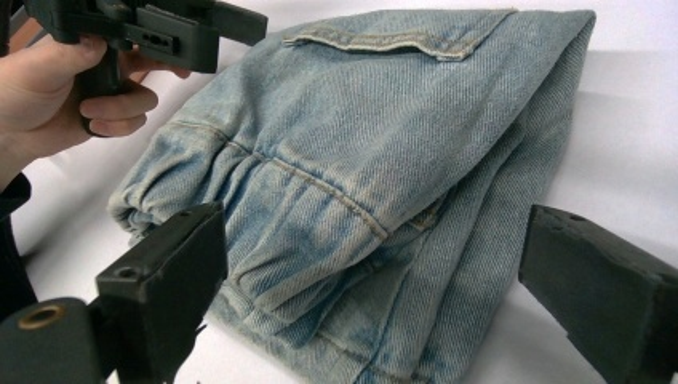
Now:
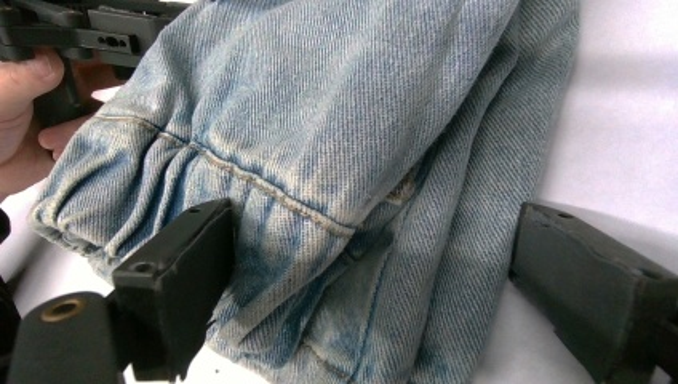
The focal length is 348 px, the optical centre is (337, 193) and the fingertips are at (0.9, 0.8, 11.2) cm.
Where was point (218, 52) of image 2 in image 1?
[289, 86]
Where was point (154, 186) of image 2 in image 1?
[220, 185]
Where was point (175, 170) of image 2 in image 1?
[240, 172]
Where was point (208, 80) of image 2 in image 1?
[278, 107]
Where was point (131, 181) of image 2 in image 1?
[203, 178]
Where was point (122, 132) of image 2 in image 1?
[200, 138]
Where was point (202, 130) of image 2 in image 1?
[269, 144]
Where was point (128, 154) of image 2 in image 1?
[203, 156]
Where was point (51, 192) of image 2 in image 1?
[139, 179]
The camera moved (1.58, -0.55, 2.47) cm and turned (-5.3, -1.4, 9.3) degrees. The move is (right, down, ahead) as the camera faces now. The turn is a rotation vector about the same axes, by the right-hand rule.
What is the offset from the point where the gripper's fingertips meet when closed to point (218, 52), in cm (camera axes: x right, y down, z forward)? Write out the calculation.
In image 1: (289, 86)
Lens distortion: small
Corrected for the turn = (289, 86) rotated by (5.3, 1.4, -9.3) degrees = (276, 59)
Shift in x = 276 - 218 = 58 px
Pixels from centre = 276 - 337 = -61 px
Depth = (focal length * move right - pixels from centre * move ahead) / shift = (348 * 1.58 - (-61) * 2.47) / 58 = (549.84 - (-150.67)) / 58 = 700.51 / 58 = 12.1 cm
Right of the camera = (x - centre x) * depth / focal length = (218 - 337) * 12.1 / 348 = -4.1 cm
Down from the camera = (y - centre y) * depth / focal length = (52 - 193) * 12.1 / 348 = -4.9 cm
From the fingertips = (right, down, depth) - fingertips = (-4.1, -4.9, 12.1) - (0.9, 0.8, 11.2) = (-5.0, -5.7, 0.9) cm
Would the fingertips close on that exact spot? no
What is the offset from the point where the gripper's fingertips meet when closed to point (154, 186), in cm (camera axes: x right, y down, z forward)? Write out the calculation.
In image 1: (220, 185)
Lens distortion: small
Corrected for the turn = (220, 185) rotated by (5.3, 1.4, -9.3) degrees = (227, 171)
Shift in x = 227 - 154 = 73 px
Pixels from centre = 227 - 337 = -110 px
Depth = (focal length * move right - pixels from centre * move ahead) / shift = (348 * 1.58 - (-110) * 2.47) / 73 = (549.84 - (-271.7)) / 73 = 821.54 / 73 = 11.3 cm
Right of the camera = (x - centre x) * depth / focal length = (154 - 337) * 11.3 / 348 = -5.9 cm
Down from the camera = (y - centre y) * depth / focal length = (186 - 193) * 11.3 / 348 = -0.2 cm
From the fingertips = (right, down, depth) - fingertips = (-5.9, -0.2, 11.3) - (0.9, 0.8, 11.2) = (-6.8, -1.0, 0.1) cm
Would the fingertips close on that exact spot? no
